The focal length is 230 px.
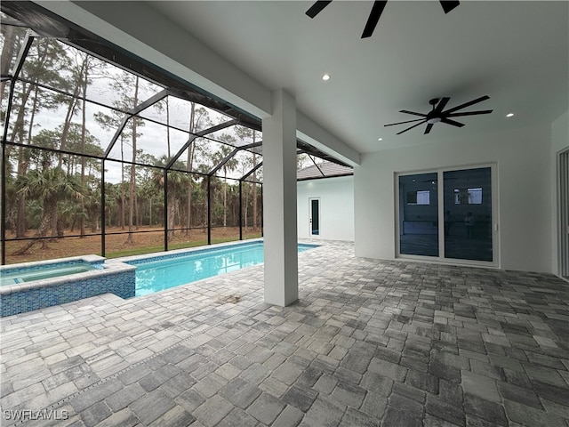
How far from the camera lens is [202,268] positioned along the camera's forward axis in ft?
23.3

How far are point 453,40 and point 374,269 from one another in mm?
4300

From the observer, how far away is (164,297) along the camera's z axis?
144 inches

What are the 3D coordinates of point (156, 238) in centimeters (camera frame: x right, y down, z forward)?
(-620, 122, 1116)

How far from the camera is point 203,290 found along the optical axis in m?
3.98

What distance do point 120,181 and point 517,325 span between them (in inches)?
483

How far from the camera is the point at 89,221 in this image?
878cm

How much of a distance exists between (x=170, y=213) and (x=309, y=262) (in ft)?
26.5

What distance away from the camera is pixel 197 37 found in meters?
2.37

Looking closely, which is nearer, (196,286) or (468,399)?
(468,399)

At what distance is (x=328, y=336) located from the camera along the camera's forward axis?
8.15 feet

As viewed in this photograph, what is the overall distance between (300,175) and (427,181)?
612cm

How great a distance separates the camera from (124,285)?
4.25 m

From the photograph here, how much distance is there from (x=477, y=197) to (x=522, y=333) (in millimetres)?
4024

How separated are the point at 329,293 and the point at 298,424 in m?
2.49

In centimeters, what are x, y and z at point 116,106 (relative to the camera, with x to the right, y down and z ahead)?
(-324, -206, 445)

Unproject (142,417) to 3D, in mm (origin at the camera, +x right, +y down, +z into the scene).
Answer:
(-908, 1307, 1481)

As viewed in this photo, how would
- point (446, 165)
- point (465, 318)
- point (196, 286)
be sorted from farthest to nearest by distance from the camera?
1. point (446, 165)
2. point (196, 286)
3. point (465, 318)

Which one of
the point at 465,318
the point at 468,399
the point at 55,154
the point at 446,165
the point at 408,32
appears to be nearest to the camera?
the point at 468,399

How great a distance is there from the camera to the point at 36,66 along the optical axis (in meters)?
3.54

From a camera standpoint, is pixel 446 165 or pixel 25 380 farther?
pixel 446 165

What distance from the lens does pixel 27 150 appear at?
6773mm

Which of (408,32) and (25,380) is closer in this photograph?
(25,380)
